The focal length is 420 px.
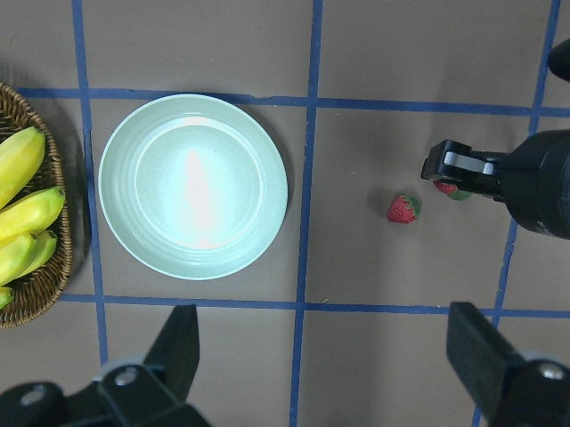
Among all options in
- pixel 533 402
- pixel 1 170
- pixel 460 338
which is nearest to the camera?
pixel 533 402

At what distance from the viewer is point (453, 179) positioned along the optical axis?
1.073 feet

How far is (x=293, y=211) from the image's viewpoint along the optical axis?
467 millimetres

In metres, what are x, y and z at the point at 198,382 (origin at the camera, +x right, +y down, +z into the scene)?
(-0.118, 0.216, 0.524)

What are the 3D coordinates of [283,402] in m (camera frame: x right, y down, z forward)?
(-0.011, 0.244, 0.533)

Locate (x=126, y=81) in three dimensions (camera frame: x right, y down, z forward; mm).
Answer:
(-170, -135, 429)

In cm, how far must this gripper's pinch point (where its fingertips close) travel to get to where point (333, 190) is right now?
31.1

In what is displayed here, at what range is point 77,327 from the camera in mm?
502

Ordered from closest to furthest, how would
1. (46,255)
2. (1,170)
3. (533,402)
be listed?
(533,402), (1,170), (46,255)

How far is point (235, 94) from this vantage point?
434 millimetres

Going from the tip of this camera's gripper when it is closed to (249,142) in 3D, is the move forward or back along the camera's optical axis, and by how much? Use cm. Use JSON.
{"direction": "forward", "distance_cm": 27.4}

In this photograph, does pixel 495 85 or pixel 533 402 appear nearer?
pixel 533 402

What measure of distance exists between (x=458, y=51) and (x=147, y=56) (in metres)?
0.317

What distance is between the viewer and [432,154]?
0.335 meters

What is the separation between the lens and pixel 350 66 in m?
0.428

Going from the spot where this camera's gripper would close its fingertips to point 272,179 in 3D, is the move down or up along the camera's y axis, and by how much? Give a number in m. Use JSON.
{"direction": "up", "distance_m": 0.073}

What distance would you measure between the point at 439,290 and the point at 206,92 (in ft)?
1.140

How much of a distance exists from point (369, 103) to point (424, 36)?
0.085 meters

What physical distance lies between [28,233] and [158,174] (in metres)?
0.135

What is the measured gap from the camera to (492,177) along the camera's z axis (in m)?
0.305

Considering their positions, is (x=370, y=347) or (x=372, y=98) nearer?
(x=372, y=98)

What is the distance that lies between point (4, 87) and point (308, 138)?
0.301 meters

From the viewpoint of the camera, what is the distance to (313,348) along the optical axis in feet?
1.682

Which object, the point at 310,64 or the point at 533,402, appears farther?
the point at 310,64

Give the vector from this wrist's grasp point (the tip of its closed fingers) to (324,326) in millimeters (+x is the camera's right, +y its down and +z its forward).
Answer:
(28, 101, 346)

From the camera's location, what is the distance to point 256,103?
436 mm

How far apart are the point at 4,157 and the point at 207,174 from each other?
7.36 inches
